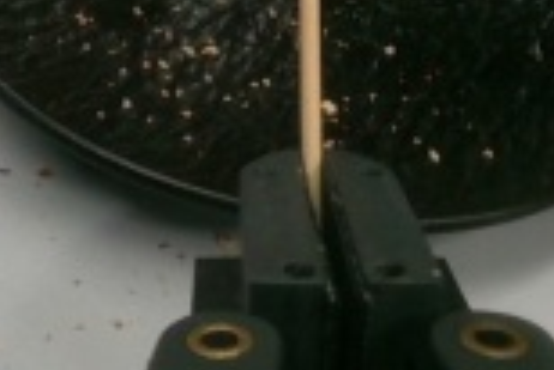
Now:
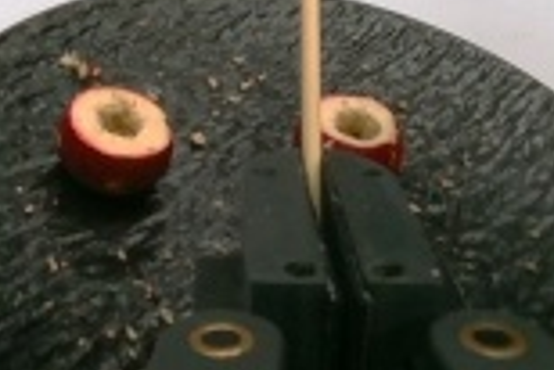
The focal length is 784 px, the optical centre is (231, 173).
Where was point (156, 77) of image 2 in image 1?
out of view
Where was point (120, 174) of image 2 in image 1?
out of view
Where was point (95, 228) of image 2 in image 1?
out of view
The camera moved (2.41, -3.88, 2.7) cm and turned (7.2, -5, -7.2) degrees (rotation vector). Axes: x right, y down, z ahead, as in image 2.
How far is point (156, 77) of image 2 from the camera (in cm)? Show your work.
Same point in image 1: out of view, so can't triangulate
Estimated depth ≈ 24.0 cm
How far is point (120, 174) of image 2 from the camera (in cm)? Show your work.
Same point in image 1: out of view, so can't triangulate
Estimated depth ≈ 19.3 cm
